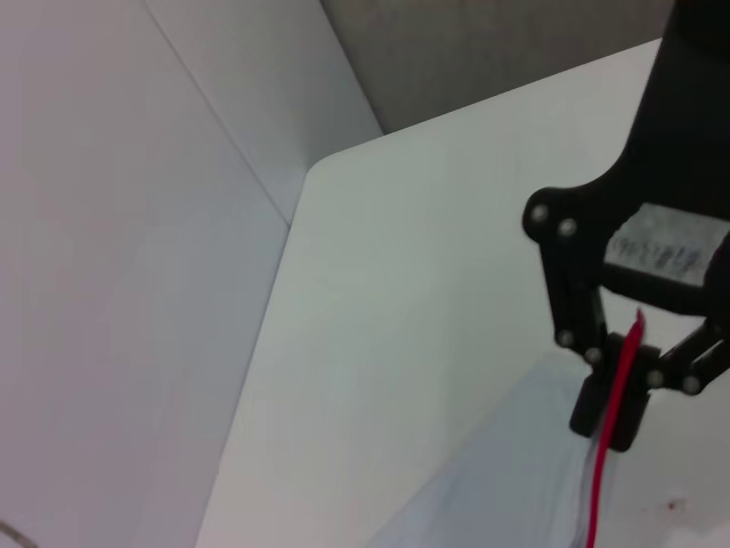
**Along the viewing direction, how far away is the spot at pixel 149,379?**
46.1cm.

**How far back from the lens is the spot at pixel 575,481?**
38.1cm.

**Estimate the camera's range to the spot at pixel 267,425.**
52.2cm.

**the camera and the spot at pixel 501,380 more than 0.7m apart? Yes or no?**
No.

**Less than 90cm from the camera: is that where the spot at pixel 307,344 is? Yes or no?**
Yes.

